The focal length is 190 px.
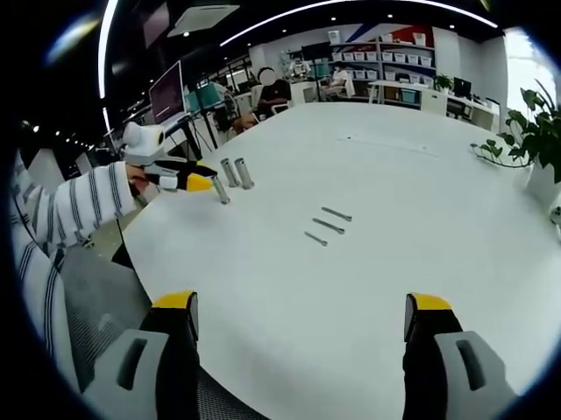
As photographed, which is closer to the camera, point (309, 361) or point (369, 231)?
point (309, 361)

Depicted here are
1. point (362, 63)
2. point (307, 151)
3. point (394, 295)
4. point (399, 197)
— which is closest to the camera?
point (394, 295)

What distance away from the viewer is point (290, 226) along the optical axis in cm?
27.4

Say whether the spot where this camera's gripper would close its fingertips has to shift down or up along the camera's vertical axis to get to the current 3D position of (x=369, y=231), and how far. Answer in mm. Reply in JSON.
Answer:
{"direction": "up", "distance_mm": 38}

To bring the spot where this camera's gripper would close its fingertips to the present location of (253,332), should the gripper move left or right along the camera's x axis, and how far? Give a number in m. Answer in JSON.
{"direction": "left", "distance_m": 0.046}

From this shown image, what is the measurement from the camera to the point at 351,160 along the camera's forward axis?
0.382 metres

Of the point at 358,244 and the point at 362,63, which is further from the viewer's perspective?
the point at 362,63

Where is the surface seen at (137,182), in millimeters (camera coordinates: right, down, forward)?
(-277, -57, 242)

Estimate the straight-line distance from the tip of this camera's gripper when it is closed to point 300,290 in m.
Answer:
0.076

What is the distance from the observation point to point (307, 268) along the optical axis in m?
0.217

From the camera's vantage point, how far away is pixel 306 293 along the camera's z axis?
0.193 meters

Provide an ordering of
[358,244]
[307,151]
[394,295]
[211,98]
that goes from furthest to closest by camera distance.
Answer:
[211,98] > [307,151] > [358,244] > [394,295]

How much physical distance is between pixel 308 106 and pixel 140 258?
41.04 inches

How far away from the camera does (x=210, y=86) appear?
1.364 meters

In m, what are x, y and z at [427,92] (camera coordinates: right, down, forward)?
(1.783, -1.616, 1.556)

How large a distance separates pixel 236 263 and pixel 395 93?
5104 millimetres

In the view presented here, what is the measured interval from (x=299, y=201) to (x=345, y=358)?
9.55 inches

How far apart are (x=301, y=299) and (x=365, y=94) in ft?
17.212

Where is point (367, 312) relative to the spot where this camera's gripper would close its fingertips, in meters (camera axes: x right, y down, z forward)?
(0.073, 0.040, 0.035)

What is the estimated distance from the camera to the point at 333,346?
0.143 meters

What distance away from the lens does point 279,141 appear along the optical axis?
551 millimetres

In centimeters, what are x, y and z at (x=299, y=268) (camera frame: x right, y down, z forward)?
(0.8, 6.6, 21.9)

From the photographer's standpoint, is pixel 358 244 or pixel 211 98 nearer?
pixel 358 244

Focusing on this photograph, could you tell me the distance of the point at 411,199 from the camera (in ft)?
0.859

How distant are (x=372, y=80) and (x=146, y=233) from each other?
524.7 cm

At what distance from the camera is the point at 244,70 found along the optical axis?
435.6cm

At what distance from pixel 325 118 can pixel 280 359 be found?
2.508 ft
